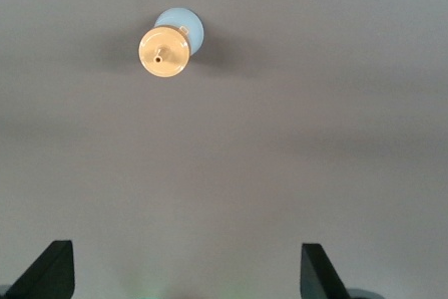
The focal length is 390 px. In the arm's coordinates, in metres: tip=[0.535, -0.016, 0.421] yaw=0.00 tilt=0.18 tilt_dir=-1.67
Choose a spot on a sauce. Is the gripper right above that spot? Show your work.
Sauce: pixel (164, 50)
Going straight down, the gripper lands at: (210, 66)
Gap right in the picture ≈ -0.043 m
Gap up in the picture ≈ 0.047 m
Picture right, in the arm's axes = (cos(yaw), sin(yaw)) = (cos(0.00), sin(0.00)) = (1.000, 0.000)
Picture up, in the arm's axes = (-sin(yaw), cos(yaw)) = (0.000, 1.000)
Move = gap right × picture right + gap up × picture up = -0.043 × (1.000, 0.000) + 0.047 × (0.000, 1.000) = (-0.043, 0.047) m
Target = tip + move = (0.535, -0.016) + (-0.043, 0.047) = (0.492, 0.031) m
Length of the move = √((-0.043)² + 0.047²) = 0.064 m
Lined up (within 0.02 m)? 0.064 ≥ 0.02, so no
